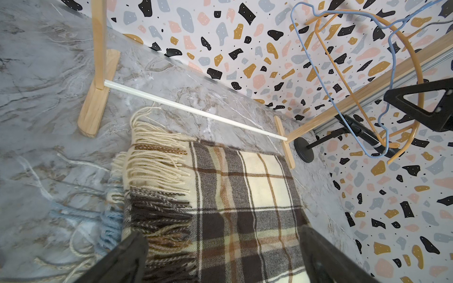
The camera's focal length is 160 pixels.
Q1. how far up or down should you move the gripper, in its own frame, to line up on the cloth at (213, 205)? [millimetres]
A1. Down 141 millimetres.

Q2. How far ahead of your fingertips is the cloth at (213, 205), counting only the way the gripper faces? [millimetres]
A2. About 160 millimetres.

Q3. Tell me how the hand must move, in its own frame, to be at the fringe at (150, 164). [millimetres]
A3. Left 124 millimetres, then down 57 millimetres, then forward 164 millimetres.

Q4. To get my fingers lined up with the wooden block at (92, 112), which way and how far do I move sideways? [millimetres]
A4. Left 236 millimetres.

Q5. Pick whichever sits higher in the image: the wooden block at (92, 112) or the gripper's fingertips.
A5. The wooden block at (92, 112).

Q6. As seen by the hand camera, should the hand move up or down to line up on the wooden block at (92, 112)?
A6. Up.

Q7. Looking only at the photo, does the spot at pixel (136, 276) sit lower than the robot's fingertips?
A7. Yes.

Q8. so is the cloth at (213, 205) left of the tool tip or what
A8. Yes.

